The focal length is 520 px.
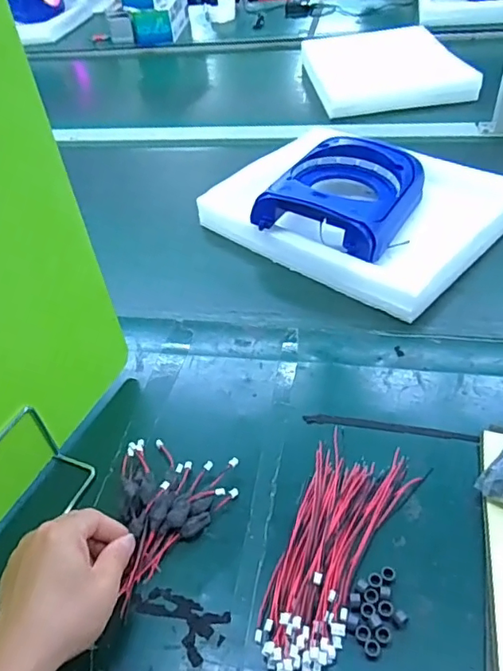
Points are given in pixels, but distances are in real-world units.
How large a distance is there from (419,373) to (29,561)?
37.7cm

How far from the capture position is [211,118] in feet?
4.800

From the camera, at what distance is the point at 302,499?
431mm

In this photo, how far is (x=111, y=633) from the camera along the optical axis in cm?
37.0

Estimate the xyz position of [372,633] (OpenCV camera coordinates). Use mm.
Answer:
(81, 199, 351)

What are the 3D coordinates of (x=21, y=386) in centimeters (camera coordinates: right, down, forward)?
(-18.3, 4.1, 41.7)

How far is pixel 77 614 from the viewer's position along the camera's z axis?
0.329 metres

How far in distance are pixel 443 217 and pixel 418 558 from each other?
438 mm

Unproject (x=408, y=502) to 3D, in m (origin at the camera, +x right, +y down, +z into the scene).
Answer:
(0.126, 0.134, 0.421)

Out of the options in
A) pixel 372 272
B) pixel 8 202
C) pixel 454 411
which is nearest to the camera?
pixel 8 202

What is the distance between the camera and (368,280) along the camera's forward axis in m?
0.595

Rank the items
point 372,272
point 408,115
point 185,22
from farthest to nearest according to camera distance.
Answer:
point 185,22
point 408,115
point 372,272

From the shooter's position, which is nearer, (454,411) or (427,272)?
(454,411)

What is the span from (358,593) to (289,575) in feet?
0.165

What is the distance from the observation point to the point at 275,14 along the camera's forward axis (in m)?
1.374

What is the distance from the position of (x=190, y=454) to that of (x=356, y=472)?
0.146 meters

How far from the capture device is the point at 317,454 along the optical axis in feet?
1.515

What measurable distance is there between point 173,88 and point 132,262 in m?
0.871

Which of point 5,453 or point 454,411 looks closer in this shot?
point 5,453

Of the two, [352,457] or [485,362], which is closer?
[352,457]

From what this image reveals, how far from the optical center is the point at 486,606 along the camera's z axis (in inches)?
14.08

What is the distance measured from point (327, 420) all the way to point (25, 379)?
26.6 centimetres

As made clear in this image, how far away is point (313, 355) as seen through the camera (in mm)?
553
